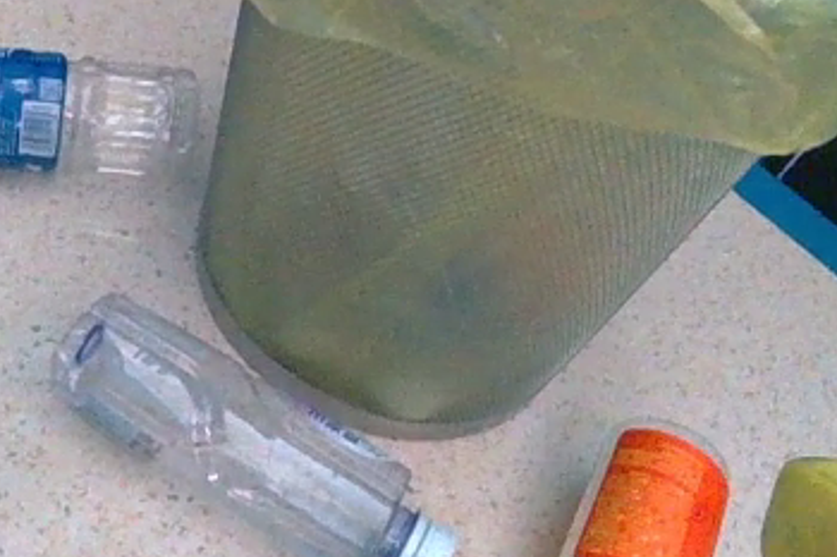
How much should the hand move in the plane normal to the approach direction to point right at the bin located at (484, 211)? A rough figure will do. 3 in to the right / 4 in down.
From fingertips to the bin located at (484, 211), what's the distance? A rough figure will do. 10 in.
